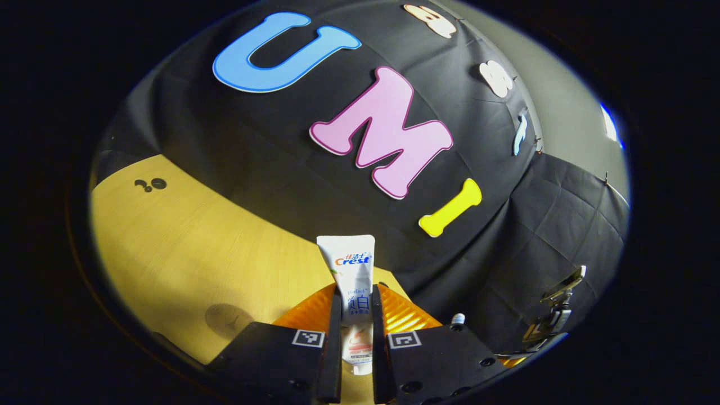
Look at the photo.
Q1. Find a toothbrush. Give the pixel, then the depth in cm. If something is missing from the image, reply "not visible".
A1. not visible

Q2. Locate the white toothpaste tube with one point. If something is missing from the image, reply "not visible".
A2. column 351, row 266

